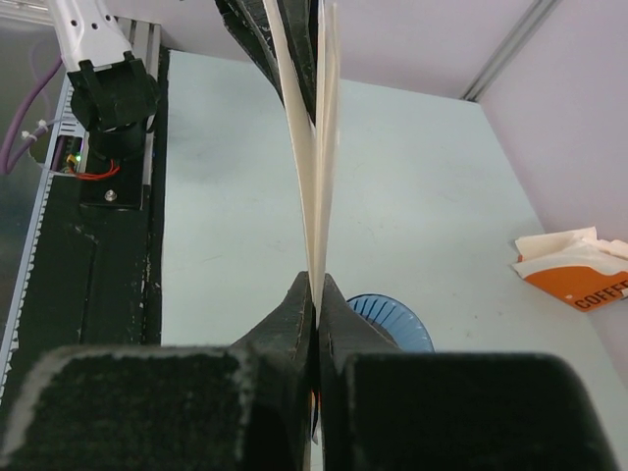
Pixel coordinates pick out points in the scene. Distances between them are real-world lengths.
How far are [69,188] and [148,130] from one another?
0.480 ft

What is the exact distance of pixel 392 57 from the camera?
853mm

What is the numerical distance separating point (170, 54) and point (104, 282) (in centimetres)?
44.9

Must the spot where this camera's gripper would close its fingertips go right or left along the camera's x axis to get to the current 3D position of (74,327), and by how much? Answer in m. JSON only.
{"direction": "left", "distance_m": 0.263}

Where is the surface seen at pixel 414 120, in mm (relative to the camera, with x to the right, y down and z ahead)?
(204, -250, 813)

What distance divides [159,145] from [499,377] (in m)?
0.615

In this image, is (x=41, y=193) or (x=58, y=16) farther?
(x=41, y=193)

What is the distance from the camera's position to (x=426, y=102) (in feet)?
2.831

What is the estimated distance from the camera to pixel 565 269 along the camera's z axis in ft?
2.036

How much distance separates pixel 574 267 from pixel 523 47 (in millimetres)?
512

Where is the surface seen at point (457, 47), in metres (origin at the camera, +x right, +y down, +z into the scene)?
(0.313, -0.426, 0.852)

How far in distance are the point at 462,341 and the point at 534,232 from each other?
326mm

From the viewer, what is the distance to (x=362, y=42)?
81.1 centimetres

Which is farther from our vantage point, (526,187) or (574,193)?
(526,187)

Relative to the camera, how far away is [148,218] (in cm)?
50.5

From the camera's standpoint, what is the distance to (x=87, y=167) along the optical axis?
0.507 metres

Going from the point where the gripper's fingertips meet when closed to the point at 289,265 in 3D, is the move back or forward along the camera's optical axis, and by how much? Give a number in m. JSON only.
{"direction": "forward", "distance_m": 0.389}

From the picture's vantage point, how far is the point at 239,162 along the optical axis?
60.3cm

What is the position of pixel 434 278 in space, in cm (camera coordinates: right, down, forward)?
(18.4, 6.4, 60.9)

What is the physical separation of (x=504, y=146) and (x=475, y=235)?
307 mm

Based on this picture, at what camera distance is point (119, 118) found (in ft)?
1.432

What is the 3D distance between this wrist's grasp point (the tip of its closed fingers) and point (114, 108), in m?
0.395

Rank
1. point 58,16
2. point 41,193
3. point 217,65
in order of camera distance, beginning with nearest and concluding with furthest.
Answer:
1. point 58,16
2. point 41,193
3. point 217,65

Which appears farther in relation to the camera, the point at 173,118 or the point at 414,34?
the point at 414,34

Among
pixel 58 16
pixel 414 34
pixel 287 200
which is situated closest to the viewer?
pixel 58 16

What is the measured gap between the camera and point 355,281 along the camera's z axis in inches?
22.04

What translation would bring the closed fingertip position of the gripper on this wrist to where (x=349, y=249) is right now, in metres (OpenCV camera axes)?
(0.049, 0.001, 0.435)
